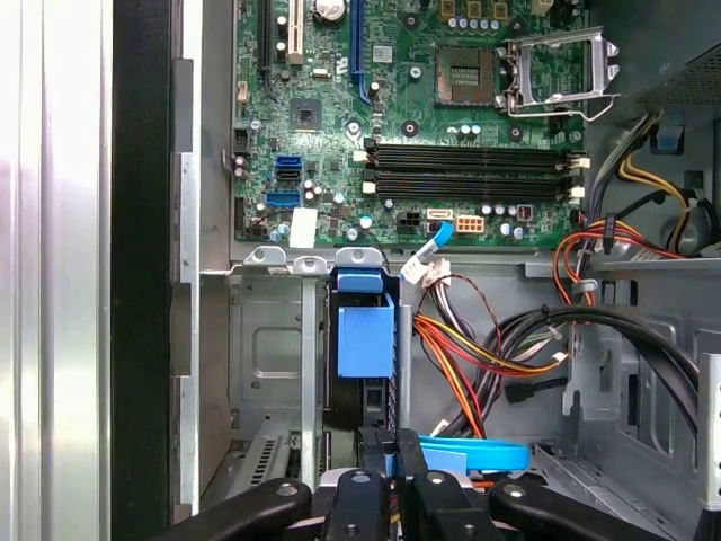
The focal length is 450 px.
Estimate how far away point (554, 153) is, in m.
0.306
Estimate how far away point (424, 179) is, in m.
0.301
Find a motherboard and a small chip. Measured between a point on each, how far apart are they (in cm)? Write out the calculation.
Motherboard: pixel (372, 121), depth ≈ 30.4 cm
Small chip: pixel (381, 51), depth ≈ 30.4 cm
Gap in the image plane ≈ 4.9 cm
Depth gap = 30.4 − 30.4 = 0.0 cm
Distance = √(gap in the image plane² + depth gap²) = √(4.9² + 0.0²) = 4.9 cm
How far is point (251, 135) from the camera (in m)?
0.295
